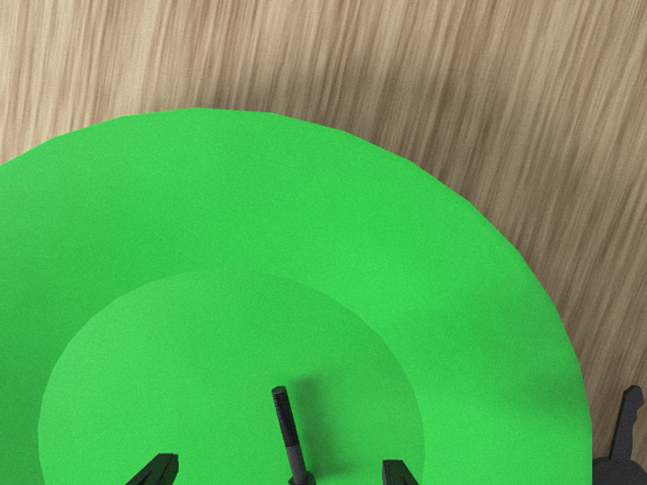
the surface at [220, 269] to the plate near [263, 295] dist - 1.8 centimeters
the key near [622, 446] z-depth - 20.4 centimeters
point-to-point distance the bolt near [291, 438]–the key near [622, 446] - 13.2 centimeters
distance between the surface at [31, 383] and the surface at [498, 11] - 21.9 centimeters
